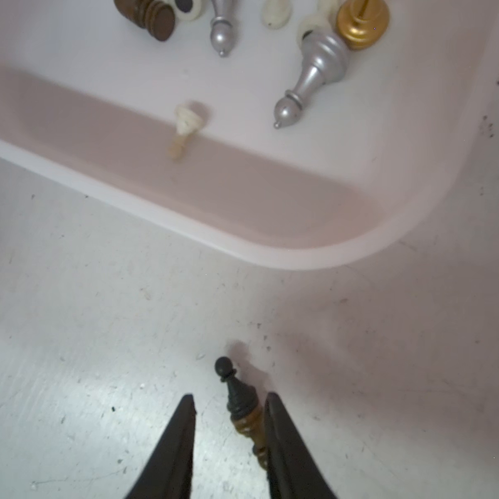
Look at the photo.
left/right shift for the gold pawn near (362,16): 6cm right.
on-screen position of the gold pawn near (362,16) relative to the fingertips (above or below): Above.
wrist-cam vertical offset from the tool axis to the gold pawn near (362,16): 12cm up.
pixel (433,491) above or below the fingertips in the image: Below.
